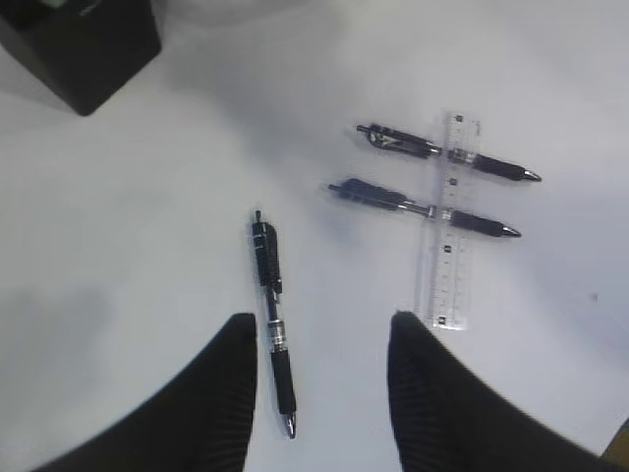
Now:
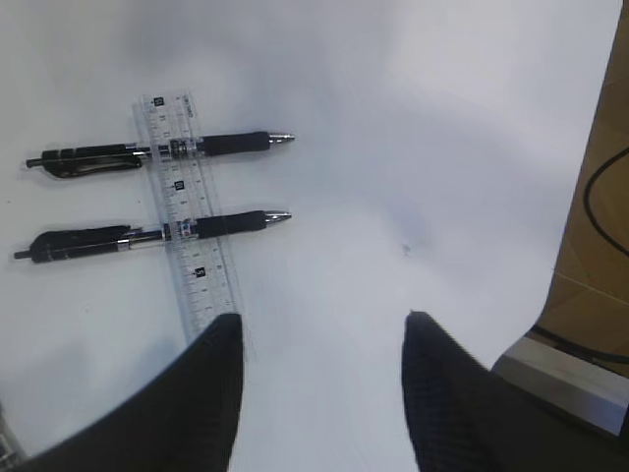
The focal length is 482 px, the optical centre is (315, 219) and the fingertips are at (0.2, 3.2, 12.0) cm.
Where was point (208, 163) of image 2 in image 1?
[476, 174]
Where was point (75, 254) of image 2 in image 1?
[367, 202]
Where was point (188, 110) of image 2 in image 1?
[476, 132]
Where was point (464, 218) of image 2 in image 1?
out of view
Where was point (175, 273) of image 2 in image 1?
[430, 243]
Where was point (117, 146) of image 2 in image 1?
[420, 139]
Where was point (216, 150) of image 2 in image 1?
[484, 168]
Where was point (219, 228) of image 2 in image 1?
[468, 224]
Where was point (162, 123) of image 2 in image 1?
[456, 134]
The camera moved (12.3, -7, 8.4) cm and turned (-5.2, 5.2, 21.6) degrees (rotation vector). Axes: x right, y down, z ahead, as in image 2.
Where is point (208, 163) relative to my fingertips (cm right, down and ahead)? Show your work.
In image 1: (476, 174)
Lens distortion: small
Corrected for the turn = (476, 174) rotated by (5.2, -5.2, -21.6) degrees = (397, 84)
Shift in x = 397 − 208 = 189 px
Pixels from centre = 397 − 315 = 82 px
Depth = (focal length × move right − pixels from centre × move ahead) ÷ shift = (482 × 12.3 − 82 × 8.4) ÷ 189 = (5928.6 − 688.8) ÷ 189 = 5239.8 ÷ 189 = 27.7 cm
Right of the camera = (x − centre x) × depth ÷ focal length = (208 − 315) × 27.7 ÷ 482 = -6.1 cm
Down from the camera = (y − centre y) × depth ÷ focal length = (163 − 219) × 27.7 ÷ 482 = -3.2 cm
From the fingertips = (right, down, depth) − fingertips = (-6.1, -3.2, 27.7) − (0.2, 3.2, 12.0) = (-6.3, -6.4, 15.7) cm
If I closed now, would that point be between the fingertips? no
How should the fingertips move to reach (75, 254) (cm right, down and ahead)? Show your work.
In image 1: (367, 202)
Lens distortion: small
Corrected for the turn = (367, 202) rotated by (5.2, -5.2, -21.6) degrees = (306, 149)
Shift in x = 306 − 75 = 231 px
Pixels from centre = 306 − 315 = -9 px
Depth = (focal length × move right − pixels from centre × move ahead) ÷ shift = (482 × 12.3 − (-9) × 8.4) ÷ 231 = (5928.6 − (-75.6)) ÷ 231 = 6004.2 ÷ 231 = 26.0 cm
Right of the camera = (x − centre x) × depth ÷ focal length = (75 − 315) × 26.0 ÷ 482 = -12.9 cm
Down from the camera = (y − centre y) × depth ÷ focal length = (254 − 219) × 26.0 ÷ 482 = 1.9 cm
From the fingertips = (right, down, depth) − fingertips = (-12.9, 1.9, 26.0) − (0.2, 3.2, 12.0) = (-13.1, -1.3, 14.0) cm
If I closed now, would that point be between the fingertips? no
